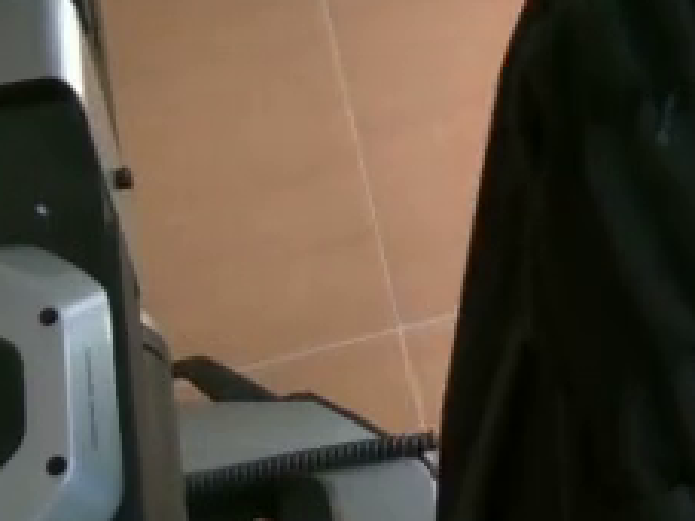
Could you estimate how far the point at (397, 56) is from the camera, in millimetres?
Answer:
roughly 1481 mm
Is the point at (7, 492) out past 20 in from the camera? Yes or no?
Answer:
no
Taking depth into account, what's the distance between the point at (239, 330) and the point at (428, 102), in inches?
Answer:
roughly 16.5 in
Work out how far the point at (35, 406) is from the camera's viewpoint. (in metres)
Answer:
roughly 0.388 m
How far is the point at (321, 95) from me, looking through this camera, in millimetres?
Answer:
roughly 1477 mm
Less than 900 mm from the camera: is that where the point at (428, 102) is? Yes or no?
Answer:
no
